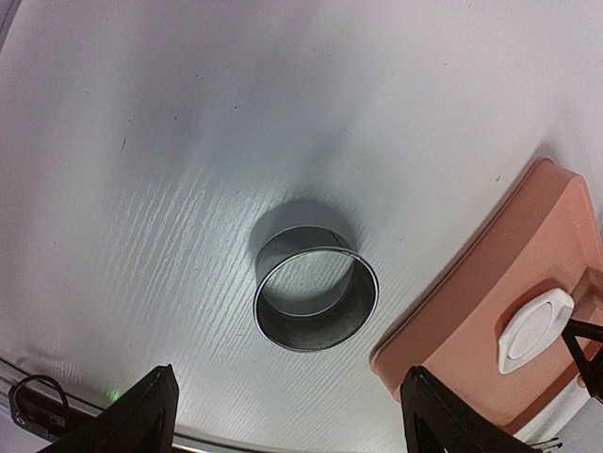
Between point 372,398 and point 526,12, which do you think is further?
point 372,398

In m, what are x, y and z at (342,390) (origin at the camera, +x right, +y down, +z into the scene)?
(0.042, 0.146, 0.250)

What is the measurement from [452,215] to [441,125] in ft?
0.208

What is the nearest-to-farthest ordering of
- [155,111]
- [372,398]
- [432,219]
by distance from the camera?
1. [155,111]
2. [432,219]
3. [372,398]

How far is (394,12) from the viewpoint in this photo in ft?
0.507

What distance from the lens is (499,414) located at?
1.009ft

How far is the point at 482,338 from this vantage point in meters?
0.237

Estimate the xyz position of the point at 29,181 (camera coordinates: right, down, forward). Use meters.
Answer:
(-0.168, -0.025, 0.156)

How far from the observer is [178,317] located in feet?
0.663

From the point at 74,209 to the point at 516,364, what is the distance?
1.334ft

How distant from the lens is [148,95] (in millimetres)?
153

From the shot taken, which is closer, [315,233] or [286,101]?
[286,101]

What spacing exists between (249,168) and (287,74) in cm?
5.6

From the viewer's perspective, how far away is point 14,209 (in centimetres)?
15.9

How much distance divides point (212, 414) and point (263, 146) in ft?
0.751

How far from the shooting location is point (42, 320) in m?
0.189

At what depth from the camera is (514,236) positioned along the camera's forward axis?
189 millimetres

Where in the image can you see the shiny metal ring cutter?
(278,263)
